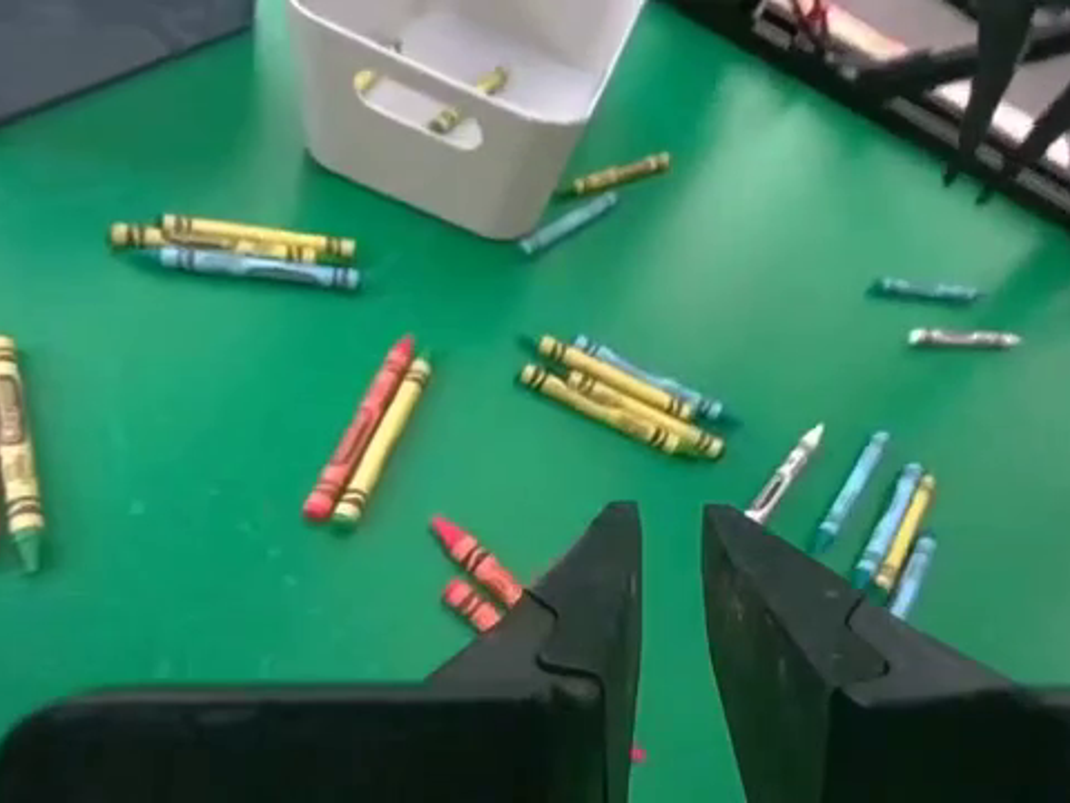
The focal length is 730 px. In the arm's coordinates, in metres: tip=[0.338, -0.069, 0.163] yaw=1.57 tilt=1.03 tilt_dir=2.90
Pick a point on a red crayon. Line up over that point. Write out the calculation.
Red crayon: at (473, 549)
Spot straight below the gripper: (457, 749)
Gap right in the picture ≈ -0.004 m
Gap up in the picture ≈ 0.067 m
Picture right, in the arm's axes = (cos(yaw), sin(yaw)) = (cos(1.57), sin(1.57)) = (0.001, 1.000)
Picture up, in the arm's axes = (-sin(yaw), cos(yaw)) = (-1.000, 0.001)
Move = gap right * picture right + gap up * picture up = -0.004 * (0.001, 1.000) + 0.067 * (-1.000, 0.001) = (-0.067, -0.004) m
Target = tip + move = (0.338, -0.069) + (-0.067, -0.004) = (0.271, -0.073) m
Distance to move = sqrt((-0.067)^2 + (-0.004)^2) = 0.067 m
Lined up before moving (within 0.02 m)? 0.067 >= 0.02, so no
